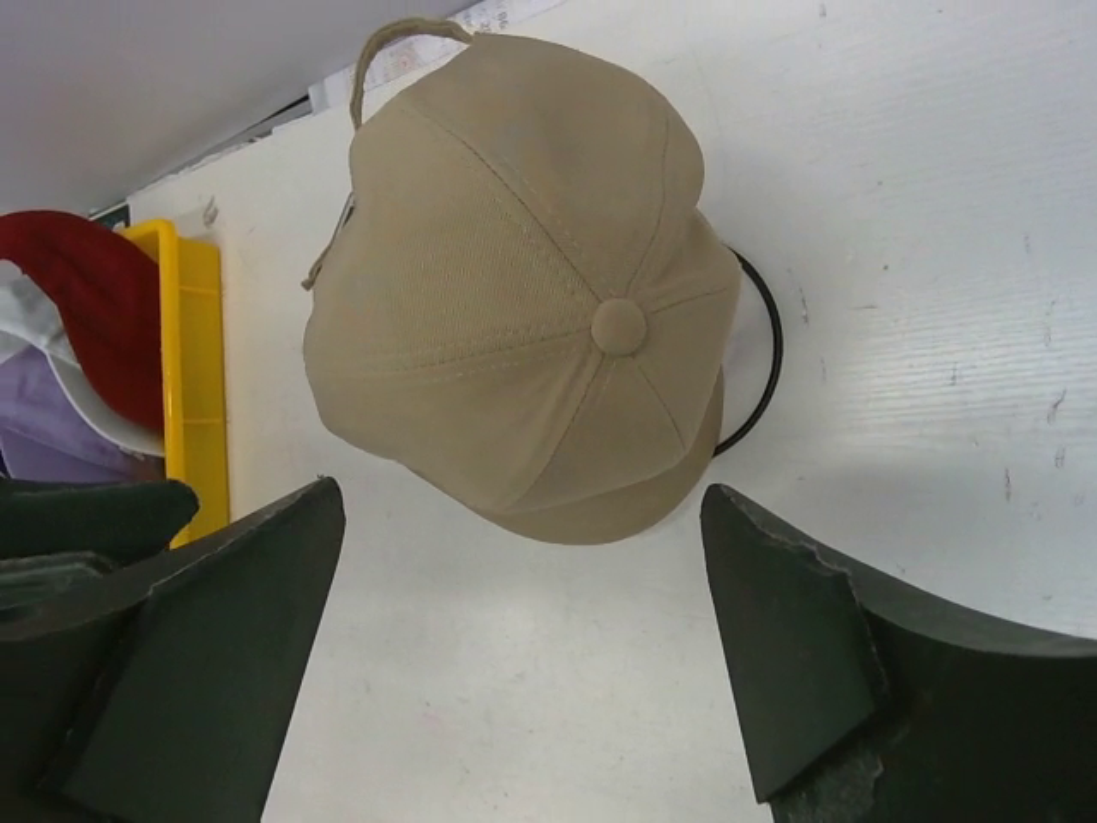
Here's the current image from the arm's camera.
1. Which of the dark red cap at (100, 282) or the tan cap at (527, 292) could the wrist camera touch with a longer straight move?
The dark red cap
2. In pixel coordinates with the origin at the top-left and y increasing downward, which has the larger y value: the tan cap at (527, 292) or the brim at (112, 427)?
The brim
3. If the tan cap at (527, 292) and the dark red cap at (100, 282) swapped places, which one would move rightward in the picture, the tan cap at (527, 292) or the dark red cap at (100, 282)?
The dark red cap
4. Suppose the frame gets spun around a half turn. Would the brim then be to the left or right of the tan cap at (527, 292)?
Right
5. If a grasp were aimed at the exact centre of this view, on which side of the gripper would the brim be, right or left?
Left
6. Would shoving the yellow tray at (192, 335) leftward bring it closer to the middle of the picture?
No
